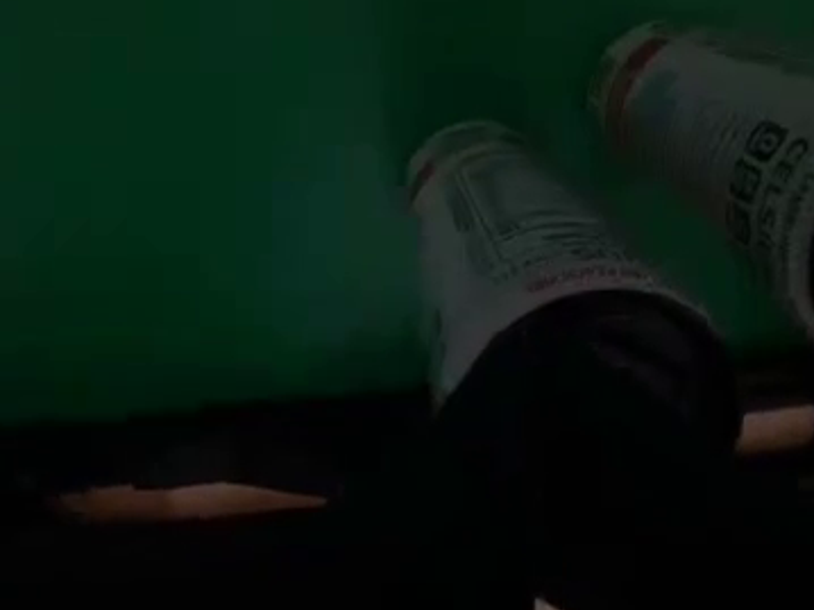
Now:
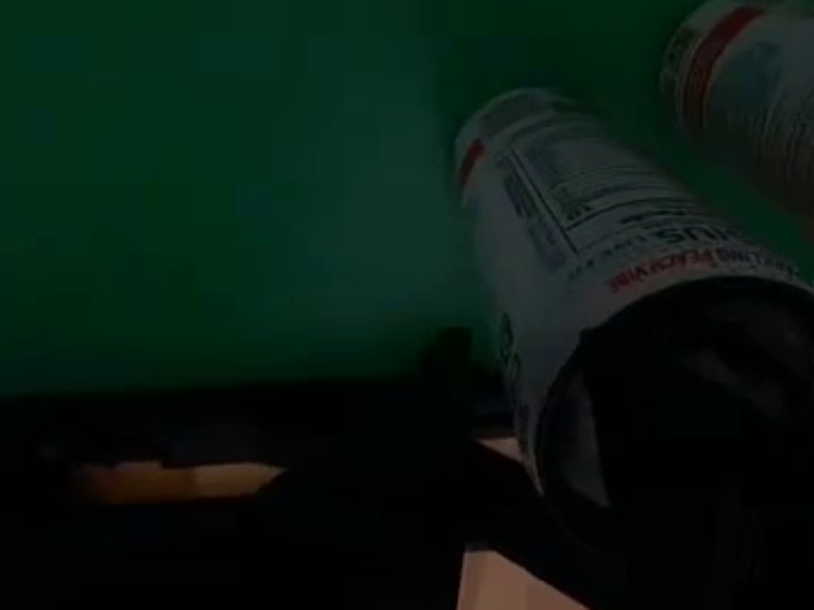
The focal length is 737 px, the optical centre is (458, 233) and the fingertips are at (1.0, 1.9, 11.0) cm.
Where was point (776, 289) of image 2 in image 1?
[653, 299]
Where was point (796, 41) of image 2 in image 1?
[690, 70]
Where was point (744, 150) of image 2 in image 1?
[654, 167]
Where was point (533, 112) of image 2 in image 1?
[480, 142]
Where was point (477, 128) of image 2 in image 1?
[429, 152]
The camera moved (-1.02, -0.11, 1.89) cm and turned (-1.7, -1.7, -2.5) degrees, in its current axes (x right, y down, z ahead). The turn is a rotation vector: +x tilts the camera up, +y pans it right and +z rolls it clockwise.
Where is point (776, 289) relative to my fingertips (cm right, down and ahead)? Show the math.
In image 1: (653, 299)
Lens distortion: small
Without the rotation = (653, 299) rotated by (1.7, 1.7, 2.5) degrees = (673, 286)
Disparity in x = 673 - 776 = -103 px
Pixels from centre = 673 - 458 = 215 px
Depth = (focal length * move right - pixels from centre * move ahead) / disparity = (737 * (-1.02) - 215 * 1.89) / (-103) = (-751.74 - 406.35) / (-103) = -1158.09 / (-103) = 11.2 cm
Right of the camera = (x - centre x) * depth / focal length = (776 - 458) * 11.2 / 737 = 4.8 cm
Down from the camera = (y - centre y) * depth / focal length = (289 - 233) * 11.2 / 737 = 0.9 cm
From the fingertips = (right, down, depth) - fingertips = (4.8, 0.9, 11.2) - (1.0, 1.9, 11.0) = (3.8, -1.0, 0.2) cm
Between the fingers? maybe
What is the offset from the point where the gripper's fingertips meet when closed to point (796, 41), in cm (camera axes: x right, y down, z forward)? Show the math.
In image 1: (690, 70)
Lens distortion: small
Without the rotation = (690, 70) rotated by (1.7, 1.7, 2.5) degrees = (723, 56)
Disparity in x = 723 - 796 = -73 px
Pixels from centre = 723 - 458 = 265 px
Depth = (focal length * move right - pixels from centre * move ahead) / disparity = (737 * (-1.02) - 265 * 1.89) / (-73) = (-751.74 - 500.85) / (-73) = -1252.59 / (-73) = 17.2 cm
Right of the camera = (x - centre x) * depth / focal length = (796 - 458) * 17.2 / 737 = 7.9 cm
Down from the camera = (y - centre y) * depth / focal length = (41 - 233) * 17.2 / 737 = -4.5 cm
From the fingertips = (right, down, depth) - fingertips = (7.9, -4.5, 17.2) - (1.0, 1.9, 11.0) = (6.9, -6.4, 6.2) cm
Between the fingers? no
